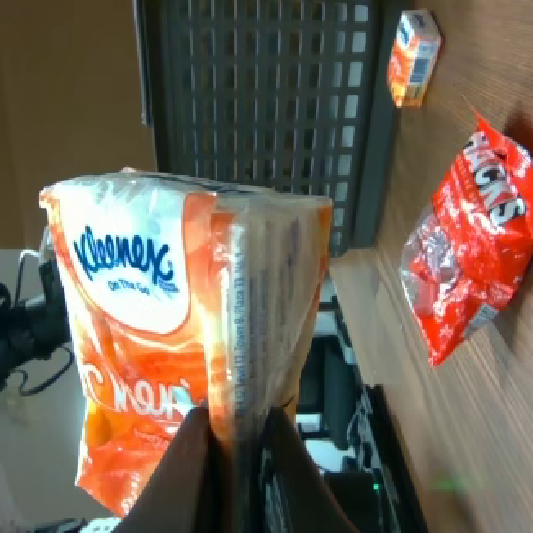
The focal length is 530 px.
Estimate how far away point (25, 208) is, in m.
0.964
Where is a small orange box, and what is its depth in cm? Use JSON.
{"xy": [416, 48], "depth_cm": 46.5}
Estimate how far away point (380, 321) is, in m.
0.671
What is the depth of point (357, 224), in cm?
68.1
